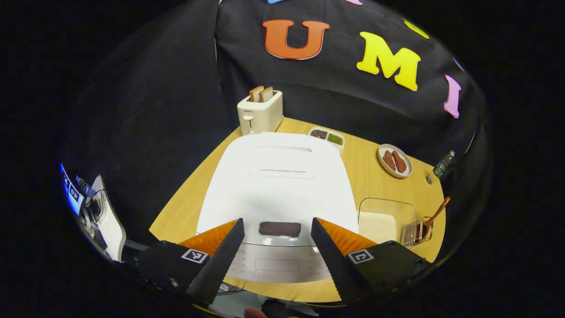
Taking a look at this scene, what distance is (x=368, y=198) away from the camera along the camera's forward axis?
37.7 centimetres

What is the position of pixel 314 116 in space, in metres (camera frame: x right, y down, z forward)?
(0.165, -0.250, 0.706)

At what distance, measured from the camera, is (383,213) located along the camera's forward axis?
0.328 m

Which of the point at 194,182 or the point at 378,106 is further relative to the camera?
the point at 378,106

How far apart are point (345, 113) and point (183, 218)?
0.815 m

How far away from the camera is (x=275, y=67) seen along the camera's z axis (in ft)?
1.857

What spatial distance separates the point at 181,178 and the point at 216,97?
1.840 ft

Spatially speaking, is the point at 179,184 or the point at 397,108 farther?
the point at 179,184

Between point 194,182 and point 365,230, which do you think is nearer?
point 365,230

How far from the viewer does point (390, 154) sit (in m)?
0.512

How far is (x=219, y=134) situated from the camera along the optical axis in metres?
0.808

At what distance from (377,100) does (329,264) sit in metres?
0.748

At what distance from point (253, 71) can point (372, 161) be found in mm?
727

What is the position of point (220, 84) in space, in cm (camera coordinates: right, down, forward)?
(-33.2, -45.0, 62.5)

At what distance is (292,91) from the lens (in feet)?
2.098

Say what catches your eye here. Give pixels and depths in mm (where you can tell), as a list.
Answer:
- wooden table (365, 176): 441 mm
- wooden spoon (435, 215)
- two-part dish (327, 138)
- bottle (443, 163)
- dark panel (279, 229)
- white rice cooker (279, 181)

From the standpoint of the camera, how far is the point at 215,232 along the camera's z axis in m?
0.107

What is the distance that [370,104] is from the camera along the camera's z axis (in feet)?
1.850
